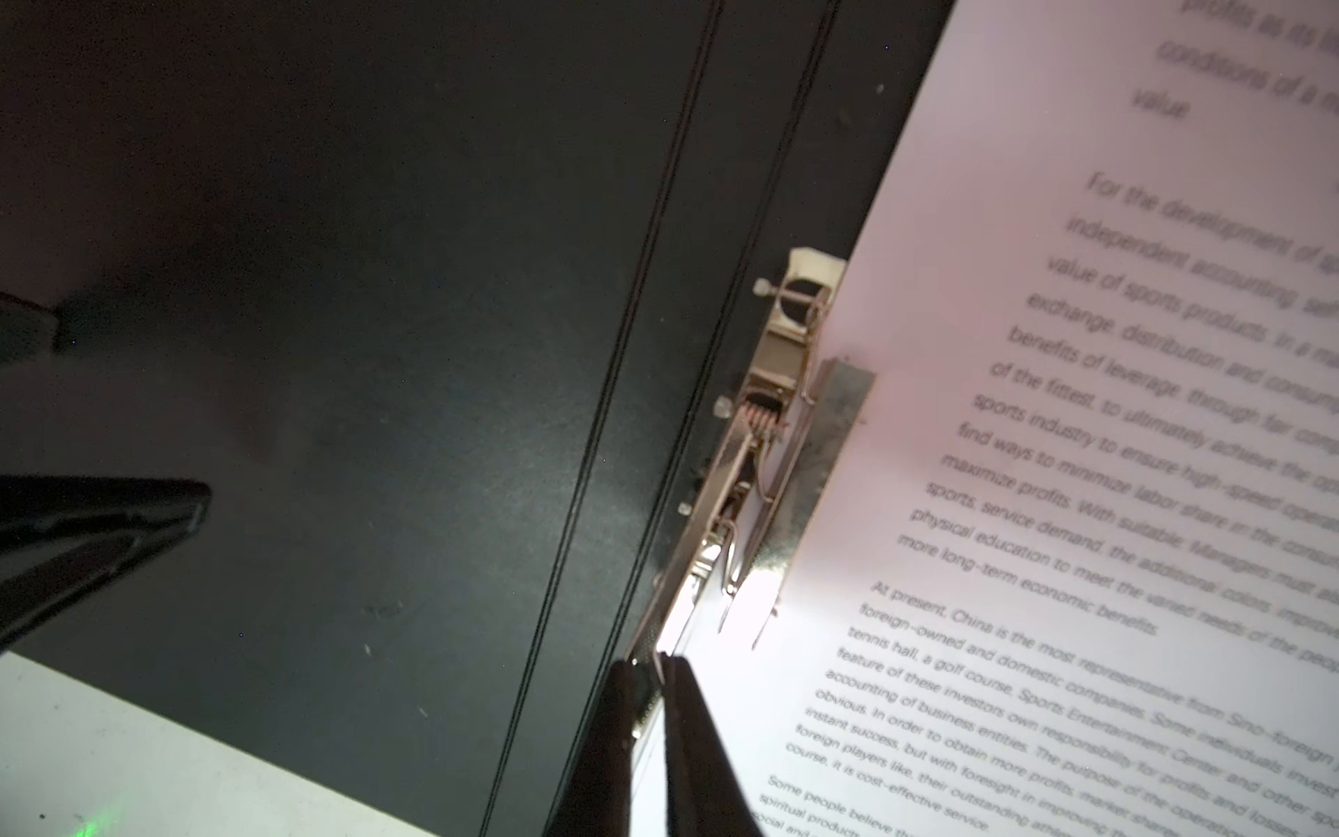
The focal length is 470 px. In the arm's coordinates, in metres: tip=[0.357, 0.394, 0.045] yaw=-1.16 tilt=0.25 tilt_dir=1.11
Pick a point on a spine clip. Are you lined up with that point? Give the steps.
Spine clip: pixel (768, 406)
Going straight down, the gripper lands at: (657, 597)
Error right in the picture ≈ 0.025 m
Error up in the picture ≈ 0.047 m
Picture right, in the arm's axes = (cos(yaw), sin(yaw)) = (cos(-1.16), sin(-1.16)) = (0.399, -0.917)
Picture up, in the arm's axes = (-sin(yaw), cos(yaw)) = (0.917, 0.399)
Move = error right × picture right + error up × picture up = 0.025 × (0.399, -0.917) + 0.047 × (0.917, 0.399) = (0.053, -0.004) m
Goal = tip + move = (0.357, 0.394) + (0.053, -0.004) = (0.410, 0.390) m
Distance to move = √(0.053² + (-0.004)²) = 0.053 m
Lined up (within 0.02 m)? 0.053 ≥ 0.02, so no
